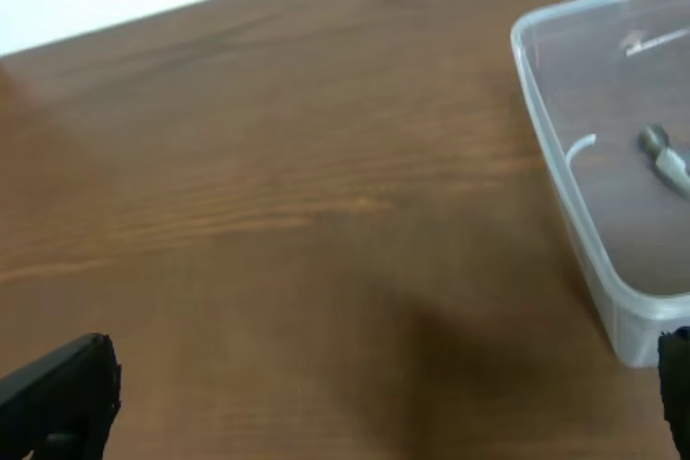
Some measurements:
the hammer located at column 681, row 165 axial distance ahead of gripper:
210 millimetres.
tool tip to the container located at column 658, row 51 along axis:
259 millimetres.
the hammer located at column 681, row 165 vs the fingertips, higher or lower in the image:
Higher.
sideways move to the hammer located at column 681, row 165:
162 millimetres right.
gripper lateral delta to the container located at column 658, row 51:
158 millimetres right.
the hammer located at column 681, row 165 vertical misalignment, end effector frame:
64 millimetres down.
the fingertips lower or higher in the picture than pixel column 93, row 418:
Higher.
